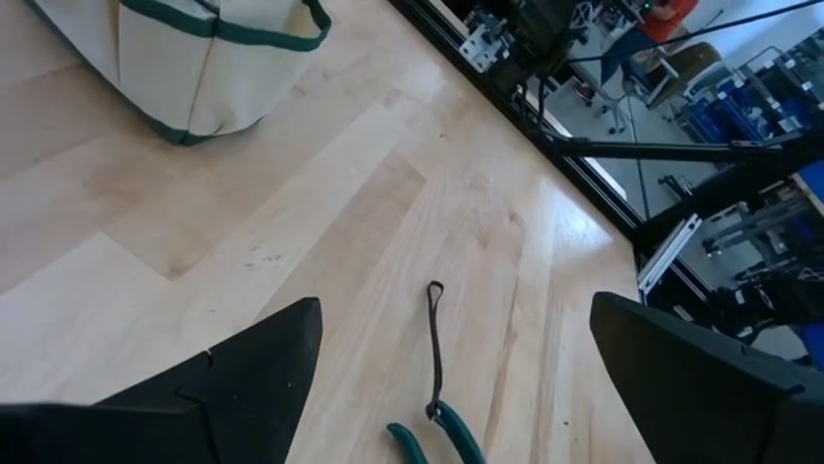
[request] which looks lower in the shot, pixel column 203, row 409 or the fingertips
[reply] pixel column 203, row 409
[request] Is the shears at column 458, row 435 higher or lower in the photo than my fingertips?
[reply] lower
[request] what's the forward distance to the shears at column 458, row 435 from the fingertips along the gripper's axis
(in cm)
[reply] about 11.5 centimeters
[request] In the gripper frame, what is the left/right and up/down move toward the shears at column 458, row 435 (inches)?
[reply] right 0.7 inches, then down 6.3 inches
